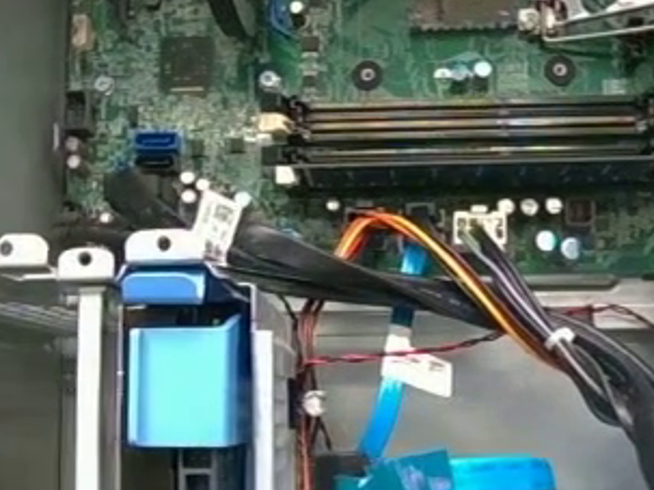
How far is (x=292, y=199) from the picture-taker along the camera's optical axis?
13.18 inches

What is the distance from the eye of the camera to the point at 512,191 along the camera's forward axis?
1.069 ft

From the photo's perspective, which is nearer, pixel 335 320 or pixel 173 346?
pixel 173 346

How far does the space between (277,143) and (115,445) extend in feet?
0.535

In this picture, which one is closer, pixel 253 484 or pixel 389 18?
pixel 253 484

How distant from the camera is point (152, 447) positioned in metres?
0.189

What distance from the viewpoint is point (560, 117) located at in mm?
329

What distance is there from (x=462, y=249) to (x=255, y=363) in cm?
12.3

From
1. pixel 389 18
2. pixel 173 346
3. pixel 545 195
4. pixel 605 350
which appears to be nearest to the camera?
pixel 173 346

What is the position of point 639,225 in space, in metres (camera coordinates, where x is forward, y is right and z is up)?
(0.327, 0.120, 0.007)

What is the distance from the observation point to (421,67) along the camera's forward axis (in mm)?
344

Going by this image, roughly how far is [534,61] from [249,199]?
0.406ft

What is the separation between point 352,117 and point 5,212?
13.1 cm

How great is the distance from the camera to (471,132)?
1.080 feet

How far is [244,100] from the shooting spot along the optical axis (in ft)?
1.134

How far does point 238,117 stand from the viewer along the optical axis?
0.344 meters

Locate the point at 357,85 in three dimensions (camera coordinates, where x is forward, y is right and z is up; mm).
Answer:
(343, 12, 62)

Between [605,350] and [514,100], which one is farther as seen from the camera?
[514,100]

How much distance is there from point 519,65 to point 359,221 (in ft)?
0.320

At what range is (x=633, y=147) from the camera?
0.328 m

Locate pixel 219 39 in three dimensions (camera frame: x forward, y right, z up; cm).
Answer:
(35.1, -4.3, 8.1)

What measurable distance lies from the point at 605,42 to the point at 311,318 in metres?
0.166

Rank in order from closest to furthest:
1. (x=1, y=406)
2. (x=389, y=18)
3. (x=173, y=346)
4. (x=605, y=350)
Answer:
(x=173, y=346) < (x=605, y=350) < (x=1, y=406) < (x=389, y=18)
